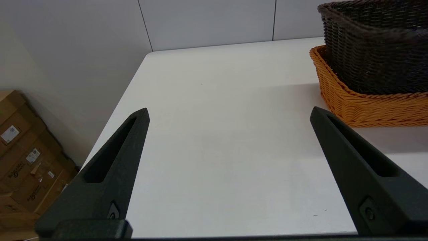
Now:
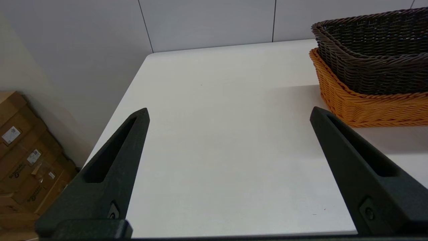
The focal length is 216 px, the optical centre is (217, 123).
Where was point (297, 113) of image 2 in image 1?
[297, 113]
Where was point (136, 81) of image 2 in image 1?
[135, 81]
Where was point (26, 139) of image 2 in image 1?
[25, 138]
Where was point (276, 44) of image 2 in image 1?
[276, 42]
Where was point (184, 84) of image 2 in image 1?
[183, 83]
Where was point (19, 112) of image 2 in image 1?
[18, 111]
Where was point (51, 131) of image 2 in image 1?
[51, 130]
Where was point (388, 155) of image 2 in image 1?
[388, 155]
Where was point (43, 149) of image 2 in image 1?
[42, 148]
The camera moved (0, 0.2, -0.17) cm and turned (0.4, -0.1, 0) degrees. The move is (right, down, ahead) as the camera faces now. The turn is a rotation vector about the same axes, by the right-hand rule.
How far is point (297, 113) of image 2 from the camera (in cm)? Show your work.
Same point in image 1: (297, 113)
Lens distortion: small
Without the rotation = (297, 113) rotated by (-0.4, 0.1, 0) degrees = (297, 115)
Parallax in y = 115 - 113 = 2 px, too small to triangulate
Estimated depth ~ 42.6 cm
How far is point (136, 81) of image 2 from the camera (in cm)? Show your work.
Same point in image 1: (135, 81)
Lens distortion: small
Without the rotation = (135, 81) rotated by (-0.4, 0.1, 0) degrees = (136, 83)
Parallax in y = 83 - 81 = 2 px, too small to triangulate
Estimated depth ~ 57.5 cm
